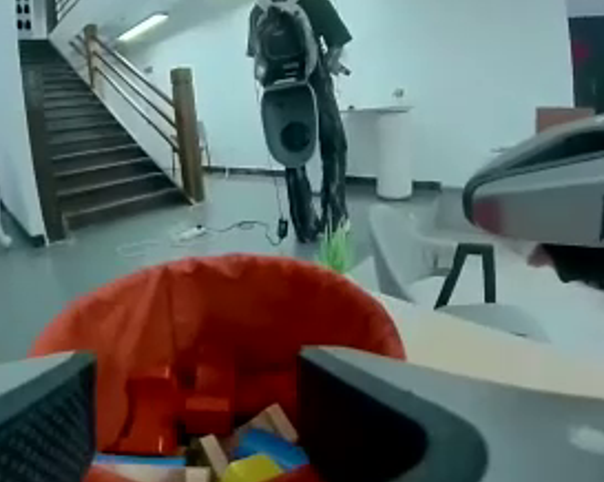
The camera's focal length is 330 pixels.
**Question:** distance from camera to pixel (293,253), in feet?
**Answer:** 6.7

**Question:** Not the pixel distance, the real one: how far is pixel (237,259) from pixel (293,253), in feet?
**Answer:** 5.9

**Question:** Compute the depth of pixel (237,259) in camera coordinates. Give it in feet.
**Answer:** 0.8

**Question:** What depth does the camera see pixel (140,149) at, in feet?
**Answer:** 10.6

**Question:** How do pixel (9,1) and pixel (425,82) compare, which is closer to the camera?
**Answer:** pixel (9,1)

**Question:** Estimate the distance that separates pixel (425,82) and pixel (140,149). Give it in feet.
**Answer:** 9.6

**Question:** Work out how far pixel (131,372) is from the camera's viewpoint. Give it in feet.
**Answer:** 0.7

